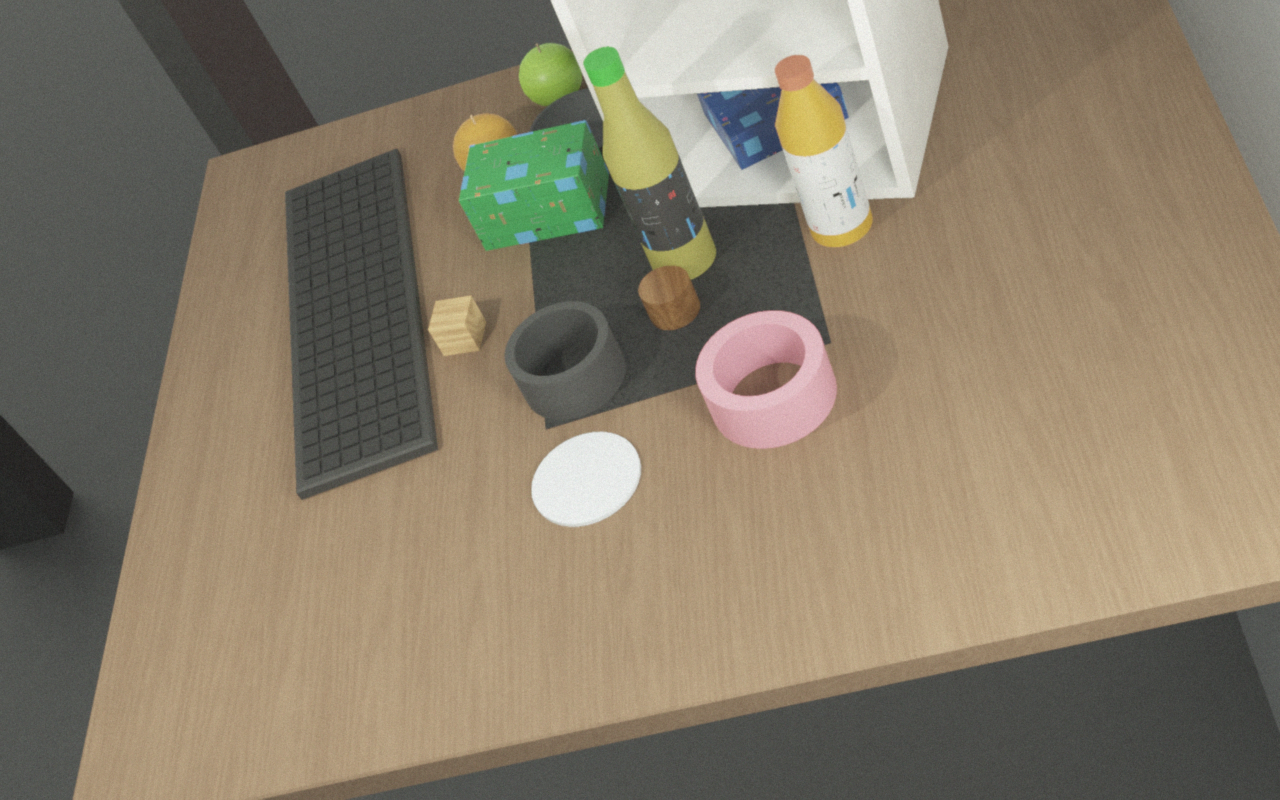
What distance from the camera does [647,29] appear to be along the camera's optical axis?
1.442 m

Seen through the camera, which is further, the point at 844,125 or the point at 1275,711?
the point at 1275,711

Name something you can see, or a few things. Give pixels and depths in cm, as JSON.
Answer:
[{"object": "cylinder", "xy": [669, 297], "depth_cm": 137.4}, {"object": "cube", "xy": [457, 325], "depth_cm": 143.5}]

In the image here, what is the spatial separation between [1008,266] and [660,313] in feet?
0.967

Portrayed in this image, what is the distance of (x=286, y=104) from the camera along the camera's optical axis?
333.0 centimetres

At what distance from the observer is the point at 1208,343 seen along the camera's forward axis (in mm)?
1206

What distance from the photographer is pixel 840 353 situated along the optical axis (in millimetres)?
1317

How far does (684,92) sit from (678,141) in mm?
161

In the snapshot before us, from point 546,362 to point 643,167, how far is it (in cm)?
20.1

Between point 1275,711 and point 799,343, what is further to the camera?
point 1275,711

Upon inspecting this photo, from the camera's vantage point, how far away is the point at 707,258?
1427 millimetres

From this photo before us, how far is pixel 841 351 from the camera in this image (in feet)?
4.324

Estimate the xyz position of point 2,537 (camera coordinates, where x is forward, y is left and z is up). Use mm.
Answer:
(2915, 1160, -250)

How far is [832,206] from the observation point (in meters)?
1.363

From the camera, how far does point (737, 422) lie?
126.0 cm

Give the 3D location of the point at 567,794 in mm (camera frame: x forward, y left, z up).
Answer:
(2233, 101, -550)

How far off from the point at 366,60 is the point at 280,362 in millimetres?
2241
